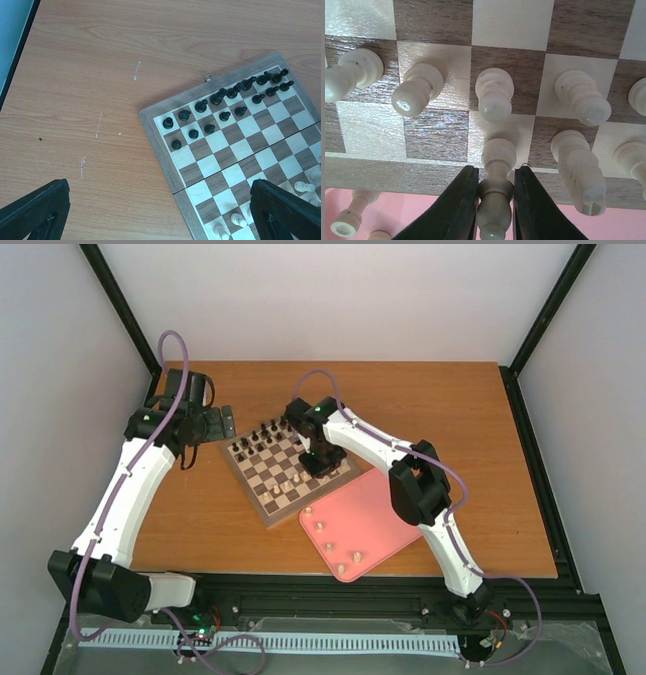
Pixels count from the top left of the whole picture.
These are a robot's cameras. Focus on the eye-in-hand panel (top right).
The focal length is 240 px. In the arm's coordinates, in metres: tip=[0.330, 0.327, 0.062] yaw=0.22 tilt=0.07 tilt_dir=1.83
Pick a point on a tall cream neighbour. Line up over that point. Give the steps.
Tall cream neighbour: at (577, 162)
Where the gripper would land: (498, 178)
Gap right in the picture ≈ 0.031 m
Gap up in the picture ≈ 0.009 m
Picture right, in the arm's axes = (cos(yaw), sin(yaw)) = (cos(0.22), sin(0.22)) = (0.976, 0.218)
Picture up, in the arm's axes = (-sin(yaw), cos(yaw)) = (-0.218, 0.976)
Move = gap right × picture right + gap up × picture up = 0.031 × (0.976, 0.218) + 0.009 × (-0.218, 0.976) = (0.028, 0.016) m
Goal = tip + move = (0.330, 0.327) + (0.028, 0.016) = (0.358, 0.343) m
Distance to move = √(0.028² + 0.016²) = 0.032 m
Lined up already (within 0.02 m)? 0.032 ≥ 0.02, so no
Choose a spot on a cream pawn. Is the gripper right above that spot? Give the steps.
Cream pawn: at (495, 92)
Where the gripper would land: (498, 178)
Gap right in the picture ≈ -0.001 m
Gap up in the picture ≈ 0.037 m
Picture right, in the arm's axes = (cos(yaw), sin(yaw)) = (cos(0.22), sin(0.22)) = (0.976, 0.218)
Picture up, in the arm's axes = (-sin(yaw), cos(yaw)) = (-0.218, 0.976)
Move = gap right × picture right + gap up × picture up = -0.001 × (0.976, 0.218) + 0.037 × (-0.218, 0.976) = (-0.009, 0.036) m
Goal = tip + move = (0.330, 0.327) + (-0.009, 0.036) = (0.321, 0.363) m
Distance to move = √((-0.009)² + 0.036²) = 0.037 m
Lined up (within 0.02 m)? 0.037 ≥ 0.02, so no
